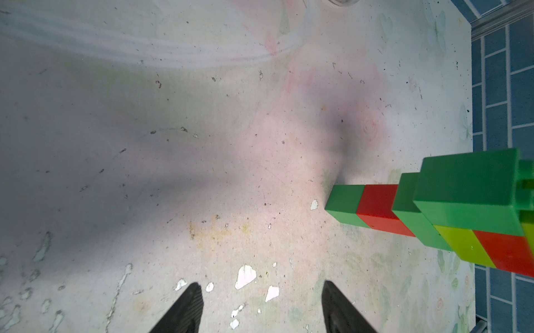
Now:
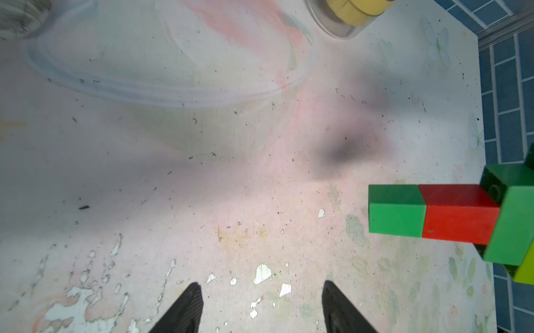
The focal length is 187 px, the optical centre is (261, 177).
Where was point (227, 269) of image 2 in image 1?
[201, 273]
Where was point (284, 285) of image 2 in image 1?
[270, 288]
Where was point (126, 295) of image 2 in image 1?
[59, 313]
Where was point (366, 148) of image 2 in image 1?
[364, 134]
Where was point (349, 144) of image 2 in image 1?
[346, 127]
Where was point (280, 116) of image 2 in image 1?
[269, 89]
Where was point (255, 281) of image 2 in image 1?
[237, 286]
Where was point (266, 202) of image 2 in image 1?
[251, 192]
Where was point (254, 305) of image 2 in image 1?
[235, 313]
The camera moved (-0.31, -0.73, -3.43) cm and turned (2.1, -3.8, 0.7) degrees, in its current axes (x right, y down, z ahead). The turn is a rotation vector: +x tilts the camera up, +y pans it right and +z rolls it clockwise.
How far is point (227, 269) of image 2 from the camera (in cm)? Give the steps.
Same point in image 1: (201, 273)
Lens distortion: small, but non-square pixels can throw off triangulation
Depth by eye ≈ 18.2 cm
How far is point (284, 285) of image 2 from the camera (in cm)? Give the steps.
Same point in image 1: (270, 288)
Lens distortion: small, but non-square pixels can throw off triangulation
Depth by eye ≈ 20.7 cm
